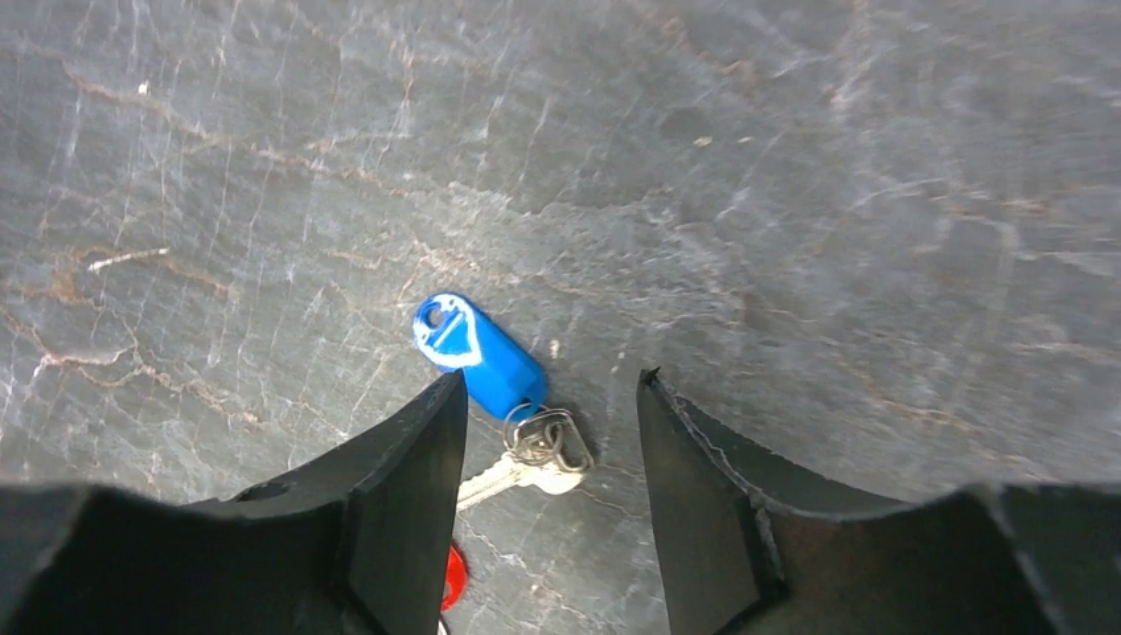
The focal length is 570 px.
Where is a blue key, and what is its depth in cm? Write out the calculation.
Pixel: (460, 340)
Opposite edges: (421, 305), (537, 409)
Size in pixels = sqrt((537 - 421)^2 + (409 - 305)^2) = 156 px
Physical size ≈ 4.9 cm
Depth = focal length * physical size / size in pixels = 570 * 4.9 / 156 = 17.9 cm
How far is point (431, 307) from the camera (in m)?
0.180
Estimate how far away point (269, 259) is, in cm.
19.0
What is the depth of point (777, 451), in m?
0.166
